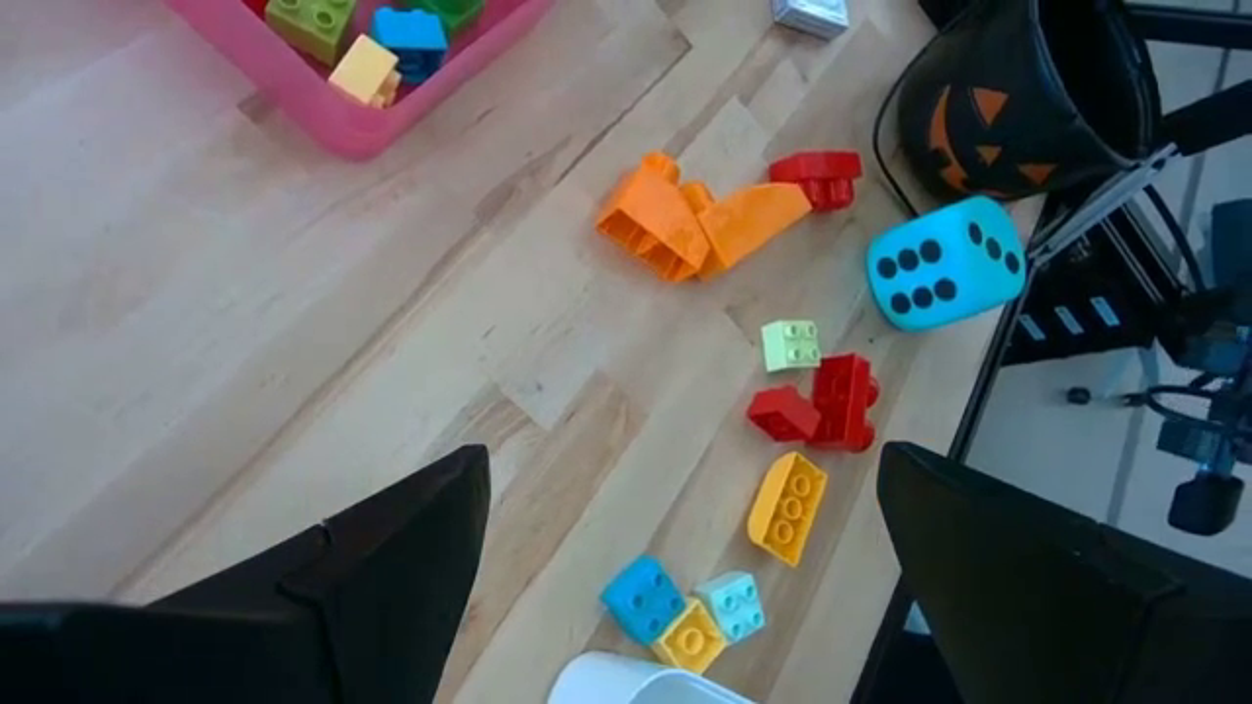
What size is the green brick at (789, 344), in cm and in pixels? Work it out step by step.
True size ~ 3.6 cm
Endpoints: (763, 347), (815, 342)
Size in the image = sqrt((815 - 763)**2 + (347 - 342)**2) = 52 px
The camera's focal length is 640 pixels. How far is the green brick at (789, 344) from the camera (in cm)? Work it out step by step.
Depth = focal length * true size / size in the image = 640 * 3.6 / 52 = 44.3 cm
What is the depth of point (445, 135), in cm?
34.6
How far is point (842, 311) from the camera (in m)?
0.475
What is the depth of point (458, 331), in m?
0.331
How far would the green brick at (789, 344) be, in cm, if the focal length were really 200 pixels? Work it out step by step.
Depth = focal length * true size / size in the image = 200 * 3.6 / 52 = 13.8 cm
